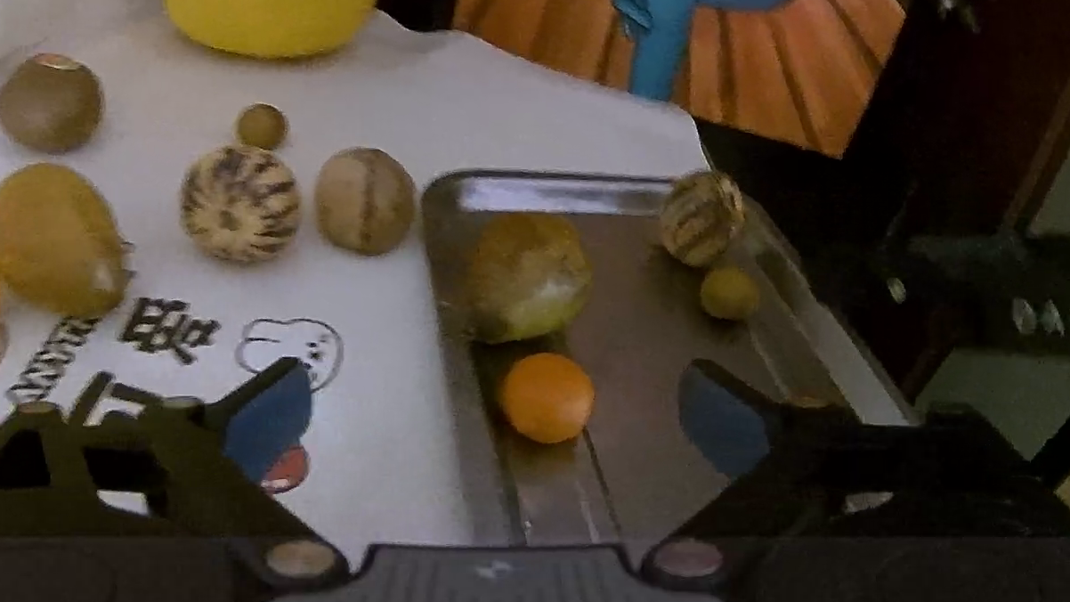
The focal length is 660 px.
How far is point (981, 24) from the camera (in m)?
0.740
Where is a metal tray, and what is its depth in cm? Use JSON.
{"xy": [629, 479], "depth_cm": 22.5}
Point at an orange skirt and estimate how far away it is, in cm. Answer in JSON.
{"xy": [792, 73], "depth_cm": 83.4}
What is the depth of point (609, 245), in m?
0.357
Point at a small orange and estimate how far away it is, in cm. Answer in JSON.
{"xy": [545, 395], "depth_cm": 22.6}
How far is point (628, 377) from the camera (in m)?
0.273
